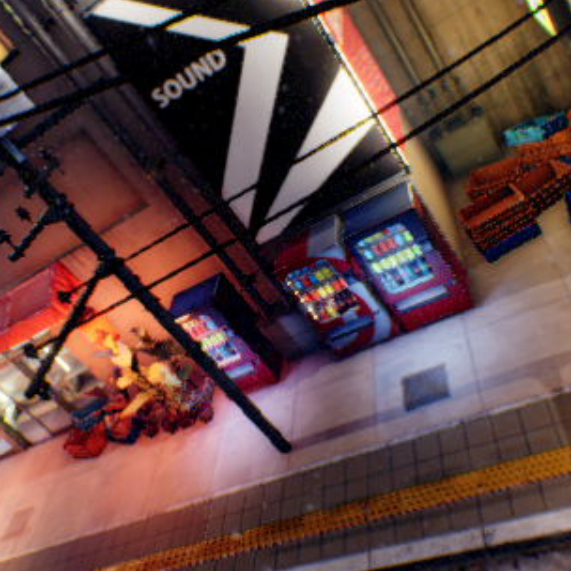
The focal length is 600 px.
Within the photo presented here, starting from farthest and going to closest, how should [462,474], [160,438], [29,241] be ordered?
[160,438] > [462,474] > [29,241]

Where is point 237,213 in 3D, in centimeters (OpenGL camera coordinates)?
(-80, 118, -959)

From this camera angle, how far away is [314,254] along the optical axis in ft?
29.9

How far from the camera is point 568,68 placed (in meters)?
11.4

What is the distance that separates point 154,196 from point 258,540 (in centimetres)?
545

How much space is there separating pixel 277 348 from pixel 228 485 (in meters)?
2.54

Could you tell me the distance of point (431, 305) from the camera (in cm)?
950

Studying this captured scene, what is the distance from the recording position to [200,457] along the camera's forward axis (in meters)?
10.6

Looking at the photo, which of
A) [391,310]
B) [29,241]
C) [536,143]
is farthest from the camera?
[536,143]

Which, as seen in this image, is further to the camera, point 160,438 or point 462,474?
point 160,438

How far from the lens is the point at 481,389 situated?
8.29m

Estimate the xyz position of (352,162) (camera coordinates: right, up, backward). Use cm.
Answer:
(96, 184, -889)

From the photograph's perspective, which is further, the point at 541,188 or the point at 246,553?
the point at 541,188

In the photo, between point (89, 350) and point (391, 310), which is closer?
point (391, 310)

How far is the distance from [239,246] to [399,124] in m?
3.40

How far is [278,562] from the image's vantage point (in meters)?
8.08

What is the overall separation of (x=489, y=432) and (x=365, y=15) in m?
7.70

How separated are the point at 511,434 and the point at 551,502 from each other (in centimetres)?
98

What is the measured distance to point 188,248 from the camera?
10.3 m

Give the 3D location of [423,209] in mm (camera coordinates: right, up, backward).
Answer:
(2065, 1180, -9260)

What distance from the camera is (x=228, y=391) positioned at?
8.77 m

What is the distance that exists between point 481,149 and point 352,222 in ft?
14.7

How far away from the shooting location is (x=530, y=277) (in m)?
9.30
